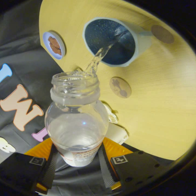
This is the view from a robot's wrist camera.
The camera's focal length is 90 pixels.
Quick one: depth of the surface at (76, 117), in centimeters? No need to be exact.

7 cm

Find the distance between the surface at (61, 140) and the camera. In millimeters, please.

71 mm

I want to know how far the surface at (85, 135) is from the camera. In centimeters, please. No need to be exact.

8 cm

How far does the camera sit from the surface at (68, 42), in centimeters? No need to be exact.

28 cm

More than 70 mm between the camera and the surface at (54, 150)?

yes

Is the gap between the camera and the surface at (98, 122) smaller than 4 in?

yes

